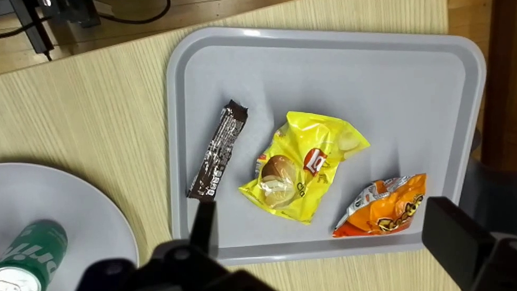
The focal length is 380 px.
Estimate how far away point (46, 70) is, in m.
0.423
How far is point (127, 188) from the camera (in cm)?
48.2
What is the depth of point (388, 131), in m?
0.523
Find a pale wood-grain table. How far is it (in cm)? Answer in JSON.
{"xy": [82, 112], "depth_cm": 44.4}
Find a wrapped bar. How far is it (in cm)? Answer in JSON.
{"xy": [219, 151], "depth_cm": 45.8}
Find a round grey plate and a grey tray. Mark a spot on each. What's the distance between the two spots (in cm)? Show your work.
Round grey plate: pixel (90, 232), depth: about 48.7 cm
Grey tray: pixel (356, 80), depth: about 49.1 cm
Offset across the image: about 38.9 cm
Depth offset = 49.1 - 48.7 = 0.4 cm
Distance = sqrt(offset across the image^2 + depth offset^2) = sqrt(38.9^2 + 0.4^2) = 38.9 cm
